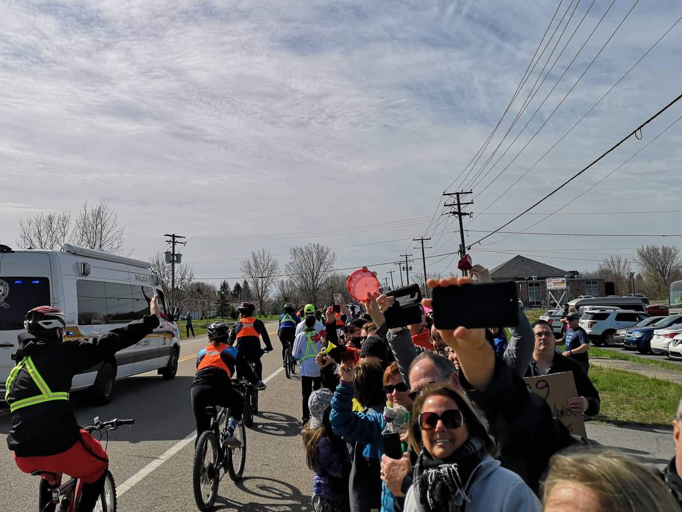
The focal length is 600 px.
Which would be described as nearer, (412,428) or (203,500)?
(412,428)

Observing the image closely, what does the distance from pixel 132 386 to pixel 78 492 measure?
1193cm

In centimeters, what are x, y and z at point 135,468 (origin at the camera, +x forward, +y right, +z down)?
(764, -256, 264)

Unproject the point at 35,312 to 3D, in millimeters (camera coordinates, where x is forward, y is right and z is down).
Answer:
(4319, -2159, 402)

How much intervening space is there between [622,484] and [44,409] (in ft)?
12.8

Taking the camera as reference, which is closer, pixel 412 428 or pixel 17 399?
pixel 412 428

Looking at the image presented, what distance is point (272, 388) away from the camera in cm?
1491

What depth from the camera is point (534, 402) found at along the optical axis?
2262mm

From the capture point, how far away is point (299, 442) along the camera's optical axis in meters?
9.01

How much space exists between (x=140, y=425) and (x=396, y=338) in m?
7.75

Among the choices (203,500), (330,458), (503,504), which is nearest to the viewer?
(503,504)

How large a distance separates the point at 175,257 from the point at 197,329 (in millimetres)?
9720

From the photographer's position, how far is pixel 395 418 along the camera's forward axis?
11.3 ft

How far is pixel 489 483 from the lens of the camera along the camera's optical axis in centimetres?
204

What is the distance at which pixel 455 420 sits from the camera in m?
2.23

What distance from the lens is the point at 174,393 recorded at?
561 inches

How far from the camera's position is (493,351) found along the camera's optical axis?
7.28 feet

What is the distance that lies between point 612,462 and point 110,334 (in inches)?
150

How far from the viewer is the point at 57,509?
4345mm

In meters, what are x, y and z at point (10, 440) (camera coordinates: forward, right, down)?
(4.23, -2.27, 1.27)

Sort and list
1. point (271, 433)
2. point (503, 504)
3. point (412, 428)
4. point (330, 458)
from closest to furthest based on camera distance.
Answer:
point (503, 504), point (412, 428), point (330, 458), point (271, 433)

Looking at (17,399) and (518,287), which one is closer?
(518,287)

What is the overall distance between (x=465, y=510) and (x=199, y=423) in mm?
5145
